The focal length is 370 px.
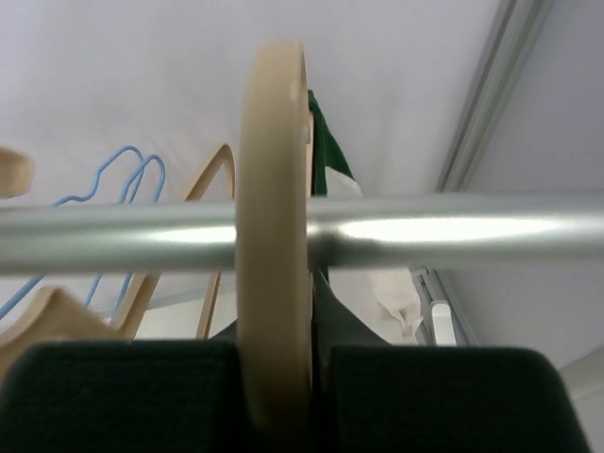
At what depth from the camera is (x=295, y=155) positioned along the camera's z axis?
0.061 m

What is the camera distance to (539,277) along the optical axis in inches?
16.85

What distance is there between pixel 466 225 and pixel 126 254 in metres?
0.085

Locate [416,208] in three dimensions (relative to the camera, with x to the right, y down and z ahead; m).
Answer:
(0.028, -0.005, 0.093)

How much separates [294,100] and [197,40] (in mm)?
292

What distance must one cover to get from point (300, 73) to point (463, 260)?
0.060 m

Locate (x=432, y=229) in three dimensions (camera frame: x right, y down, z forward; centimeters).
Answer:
(3.1, 0.0, 9.0)

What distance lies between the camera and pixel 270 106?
0.063 meters

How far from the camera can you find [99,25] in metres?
0.282

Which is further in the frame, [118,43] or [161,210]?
[118,43]

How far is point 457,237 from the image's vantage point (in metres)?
0.090

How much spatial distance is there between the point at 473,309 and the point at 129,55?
22.43 inches

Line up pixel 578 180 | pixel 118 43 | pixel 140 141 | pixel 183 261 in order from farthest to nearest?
pixel 140 141
pixel 578 180
pixel 118 43
pixel 183 261

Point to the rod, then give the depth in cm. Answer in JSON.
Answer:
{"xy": [453, 231], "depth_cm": 9.0}

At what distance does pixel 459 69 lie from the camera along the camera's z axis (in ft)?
1.281

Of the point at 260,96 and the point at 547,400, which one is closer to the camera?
the point at 547,400

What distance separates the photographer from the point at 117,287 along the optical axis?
591mm

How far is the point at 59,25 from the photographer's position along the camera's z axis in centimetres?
27.6
